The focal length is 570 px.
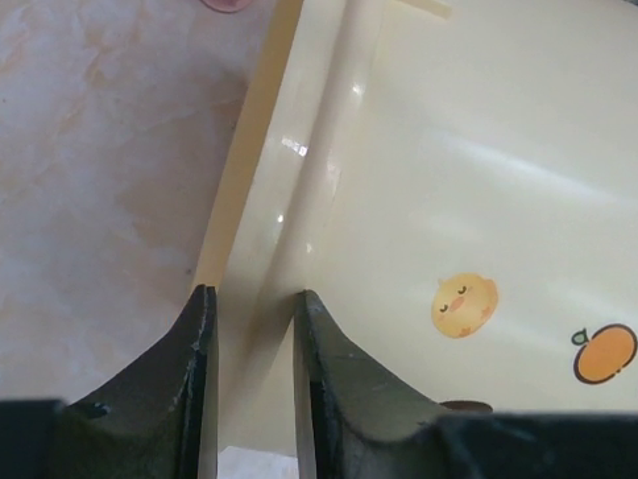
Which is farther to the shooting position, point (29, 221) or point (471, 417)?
point (29, 221)

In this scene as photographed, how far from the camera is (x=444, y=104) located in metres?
0.147

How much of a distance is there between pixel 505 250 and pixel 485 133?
0.031 m

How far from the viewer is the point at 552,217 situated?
0.158 m

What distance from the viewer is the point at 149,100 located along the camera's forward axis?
360mm

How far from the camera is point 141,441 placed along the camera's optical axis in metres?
0.054

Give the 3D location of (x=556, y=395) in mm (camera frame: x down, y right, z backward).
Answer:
(45, 68, -171)

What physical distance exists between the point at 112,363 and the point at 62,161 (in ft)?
0.422

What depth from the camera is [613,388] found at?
174 millimetres

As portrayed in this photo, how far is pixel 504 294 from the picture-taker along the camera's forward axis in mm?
160

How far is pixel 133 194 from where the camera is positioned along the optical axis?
13.78 inches

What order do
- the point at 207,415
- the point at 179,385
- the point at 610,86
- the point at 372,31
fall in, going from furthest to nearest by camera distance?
the point at 610,86, the point at 372,31, the point at 207,415, the point at 179,385

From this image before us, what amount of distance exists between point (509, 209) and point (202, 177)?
0.246 meters

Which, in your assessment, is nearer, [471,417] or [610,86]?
[471,417]

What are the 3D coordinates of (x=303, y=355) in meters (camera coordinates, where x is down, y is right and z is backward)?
(0.024, -0.003, -0.118)

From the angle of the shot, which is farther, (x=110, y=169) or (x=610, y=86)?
(x=110, y=169)

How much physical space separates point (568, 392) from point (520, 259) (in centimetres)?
4.5

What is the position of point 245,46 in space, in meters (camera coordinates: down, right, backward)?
(-0.131, -0.050, -0.383)

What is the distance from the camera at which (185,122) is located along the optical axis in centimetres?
36.5

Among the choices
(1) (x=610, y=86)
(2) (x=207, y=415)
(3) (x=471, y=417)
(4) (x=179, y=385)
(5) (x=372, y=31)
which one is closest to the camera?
(3) (x=471, y=417)

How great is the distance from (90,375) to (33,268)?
0.073 meters

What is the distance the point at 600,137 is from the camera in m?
0.159

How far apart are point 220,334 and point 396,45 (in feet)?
0.277
